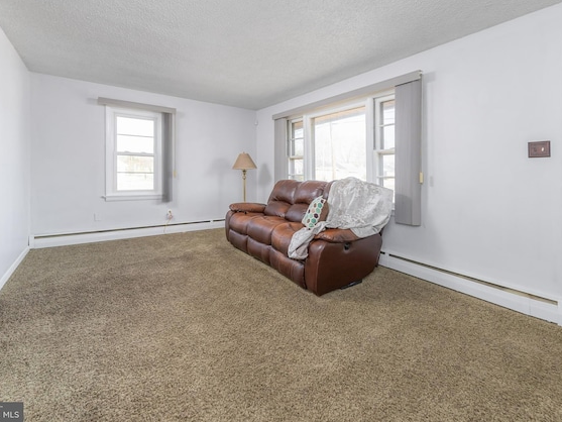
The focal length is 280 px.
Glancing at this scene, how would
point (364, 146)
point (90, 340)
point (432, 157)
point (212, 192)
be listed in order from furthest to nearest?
point (212, 192) → point (364, 146) → point (432, 157) → point (90, 340)

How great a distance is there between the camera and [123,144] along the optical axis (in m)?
4.48

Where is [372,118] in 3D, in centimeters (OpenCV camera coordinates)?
(116, -117, 350)

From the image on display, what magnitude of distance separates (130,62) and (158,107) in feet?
4.17

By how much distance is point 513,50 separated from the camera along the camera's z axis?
7.67 ft

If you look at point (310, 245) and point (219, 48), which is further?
point (219, 48)

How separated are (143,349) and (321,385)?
105 cm

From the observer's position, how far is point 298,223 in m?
3.47

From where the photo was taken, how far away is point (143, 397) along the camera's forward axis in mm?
1274

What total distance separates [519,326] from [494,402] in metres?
1.02

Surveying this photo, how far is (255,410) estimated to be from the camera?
122 centimetres

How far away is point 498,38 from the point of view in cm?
241

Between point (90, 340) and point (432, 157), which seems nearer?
point (90, 340)

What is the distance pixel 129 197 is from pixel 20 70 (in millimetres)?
2047

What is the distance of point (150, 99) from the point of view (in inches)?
181

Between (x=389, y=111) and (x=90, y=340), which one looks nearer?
(x=90, y=340)

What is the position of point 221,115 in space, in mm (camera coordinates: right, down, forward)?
(-1180, -1883, 5407)

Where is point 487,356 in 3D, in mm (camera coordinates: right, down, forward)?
(1214, 856, 1646)

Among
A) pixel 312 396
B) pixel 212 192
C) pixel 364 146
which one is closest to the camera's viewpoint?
pixel 312 396

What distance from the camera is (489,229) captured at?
99.3 inches

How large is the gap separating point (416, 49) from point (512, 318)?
2.67 m

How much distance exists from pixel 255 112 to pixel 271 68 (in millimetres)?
2393

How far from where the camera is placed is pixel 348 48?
2.94m
